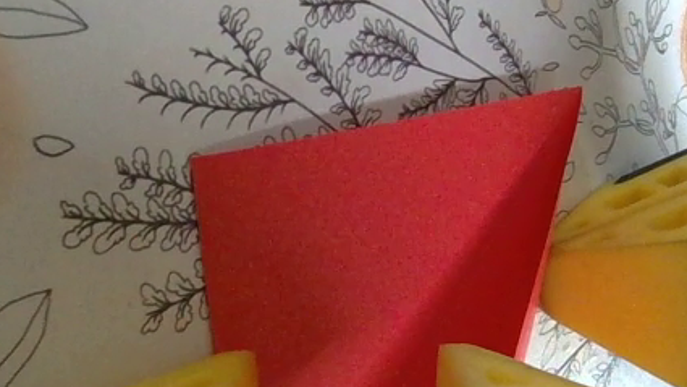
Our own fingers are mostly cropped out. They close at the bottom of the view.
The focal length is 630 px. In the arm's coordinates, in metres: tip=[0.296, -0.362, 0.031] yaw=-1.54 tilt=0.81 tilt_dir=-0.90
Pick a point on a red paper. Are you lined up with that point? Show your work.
Red paper: pixel (369, 246)
Going straight down, the gripper lands at: (300, 360)
Offset right in the picture ≈ 0.015 m
Offset up in the picture ≈ 0.018 m
Picture right, in the arm's axes = (cos(yaw), sin(yaw)) = (cos(-1.54), sin(-1.54)) = (0.031, -1.000)
Picture up, in the arm's axes = (-sin(yaw), cos(yaw)) = (1.000, 0.031)
Move = offset right · picture right + offset up · picture up = 0.015 · (0.031, -1.000) + 0.018 · (1.000, 0.031) = (0.018, -0.014) m
New position = tip + move = (0.296, -0.362) + (0.018, -0.014) = (0.314, -0.376) m
Distance to move = √(0.018² + (-0.014)²) = 0.023 m
Lined up (within 0.02 m)? 0.023 ≥ 0.02, so no
